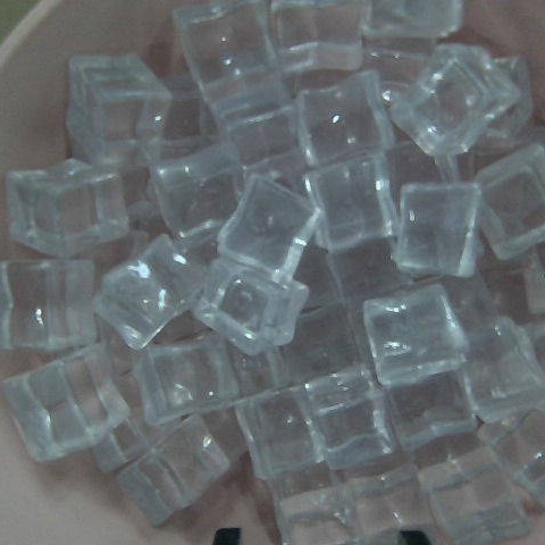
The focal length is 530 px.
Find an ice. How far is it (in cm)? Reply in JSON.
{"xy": [36, 300], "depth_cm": 13.8}
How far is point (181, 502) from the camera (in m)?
0.150
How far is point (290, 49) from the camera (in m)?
0.149
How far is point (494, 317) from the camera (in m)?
0.157
